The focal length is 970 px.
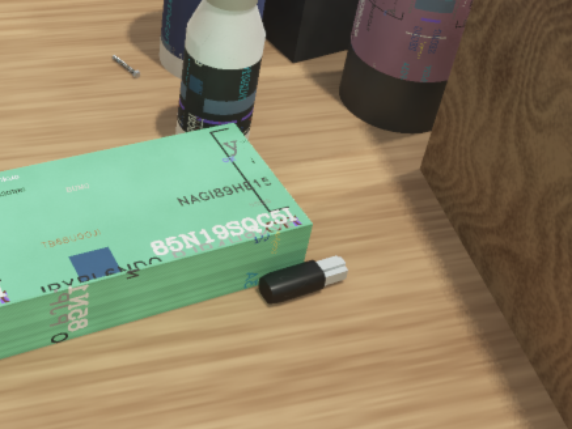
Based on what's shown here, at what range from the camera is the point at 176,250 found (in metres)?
0.466

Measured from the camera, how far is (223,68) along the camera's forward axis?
534 millimetres

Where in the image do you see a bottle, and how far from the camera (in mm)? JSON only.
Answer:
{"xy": [223, 52], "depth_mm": 527}

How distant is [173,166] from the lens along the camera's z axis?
0.512m

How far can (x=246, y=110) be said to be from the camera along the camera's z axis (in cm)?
56.4

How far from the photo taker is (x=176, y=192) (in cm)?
49.6

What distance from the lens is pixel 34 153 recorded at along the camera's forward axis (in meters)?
0.559

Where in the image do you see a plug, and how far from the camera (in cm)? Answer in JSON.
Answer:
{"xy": [301, 279], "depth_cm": 50.0}

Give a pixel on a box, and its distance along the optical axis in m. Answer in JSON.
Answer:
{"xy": [102, 240], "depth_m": 0.463}

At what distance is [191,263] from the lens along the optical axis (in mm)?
469

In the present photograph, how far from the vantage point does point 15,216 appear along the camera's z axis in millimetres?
465
